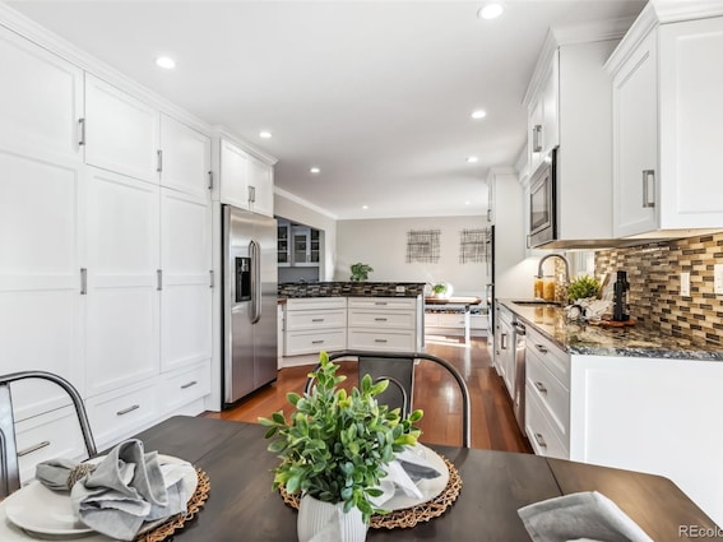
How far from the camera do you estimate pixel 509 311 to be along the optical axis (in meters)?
3.46

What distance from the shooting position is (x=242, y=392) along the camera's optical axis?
3.50 m

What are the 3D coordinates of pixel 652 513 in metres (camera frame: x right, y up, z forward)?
(0.53, -0.45, 0.76)

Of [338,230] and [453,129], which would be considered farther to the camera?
[338,230]

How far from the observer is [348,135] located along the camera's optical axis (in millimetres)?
3527

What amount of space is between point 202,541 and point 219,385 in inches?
112

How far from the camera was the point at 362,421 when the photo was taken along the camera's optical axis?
0.61m

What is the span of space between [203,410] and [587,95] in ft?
11.2

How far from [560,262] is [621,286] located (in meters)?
2.12

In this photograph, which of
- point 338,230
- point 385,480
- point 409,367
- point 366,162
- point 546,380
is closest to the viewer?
point 385,480

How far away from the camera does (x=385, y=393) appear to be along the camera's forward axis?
56.8 inches

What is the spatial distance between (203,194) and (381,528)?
3.02 meters

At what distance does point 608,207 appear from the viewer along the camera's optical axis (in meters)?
2.01

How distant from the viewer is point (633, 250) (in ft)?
8.35

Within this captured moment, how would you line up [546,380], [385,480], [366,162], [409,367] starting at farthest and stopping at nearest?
[366,162] → [546,380] → [409,367] → [385,480]

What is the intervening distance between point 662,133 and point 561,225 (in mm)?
636

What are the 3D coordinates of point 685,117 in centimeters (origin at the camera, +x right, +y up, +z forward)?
(117, 56, 149)

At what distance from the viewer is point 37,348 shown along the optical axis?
6.35 feet

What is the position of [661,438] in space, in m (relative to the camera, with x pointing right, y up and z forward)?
(1.10, -0.62, 1.52)

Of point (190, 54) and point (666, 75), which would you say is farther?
point (190, 54)

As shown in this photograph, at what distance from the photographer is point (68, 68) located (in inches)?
82.6

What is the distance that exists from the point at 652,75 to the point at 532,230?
1238 millimetres

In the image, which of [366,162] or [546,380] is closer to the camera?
[546,380]
